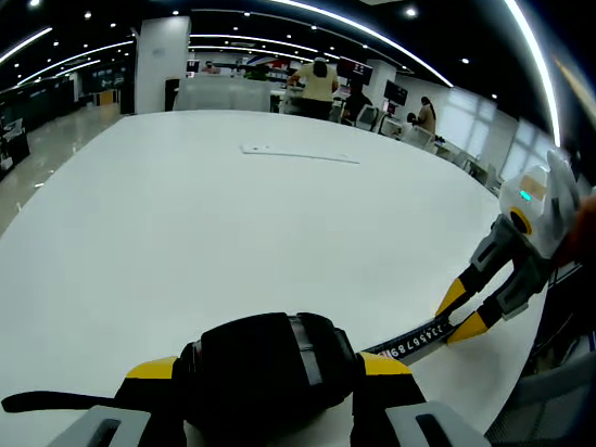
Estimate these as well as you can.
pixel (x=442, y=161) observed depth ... 1134 millimetres
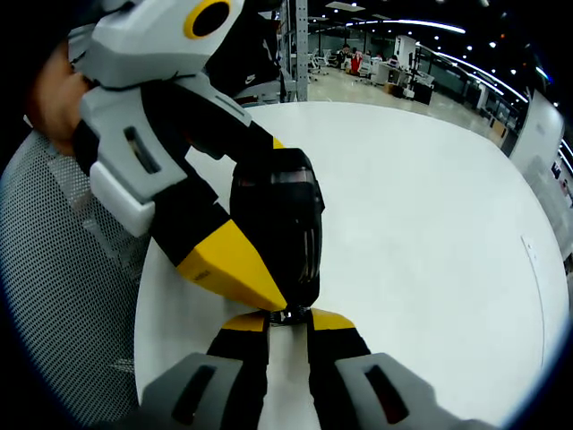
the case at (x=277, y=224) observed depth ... 82 millimetres
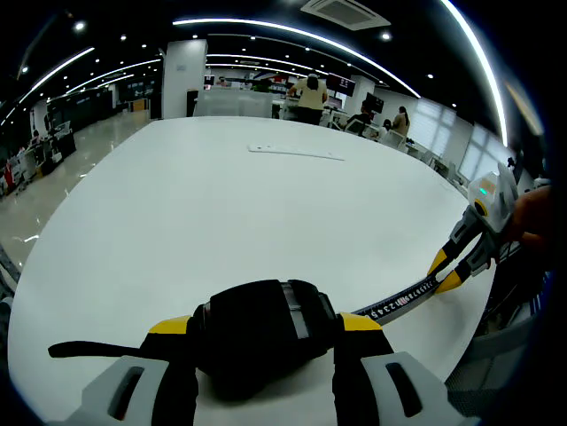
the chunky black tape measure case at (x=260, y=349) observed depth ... 67 millimetres
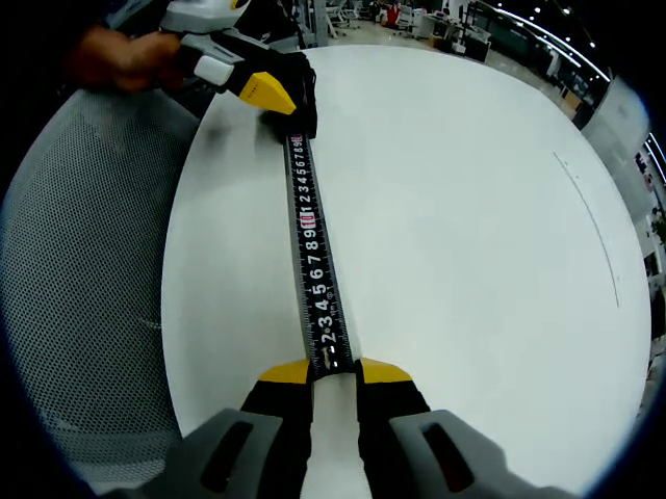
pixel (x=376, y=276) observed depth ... 149 millimetres
